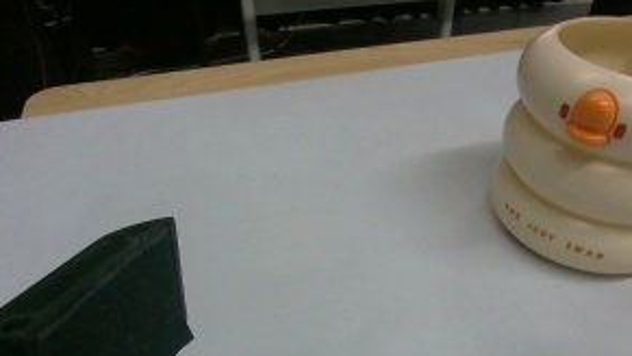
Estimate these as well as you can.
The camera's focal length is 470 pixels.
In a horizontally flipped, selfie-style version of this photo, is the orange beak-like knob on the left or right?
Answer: left
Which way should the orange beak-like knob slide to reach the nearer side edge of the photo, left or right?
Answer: right
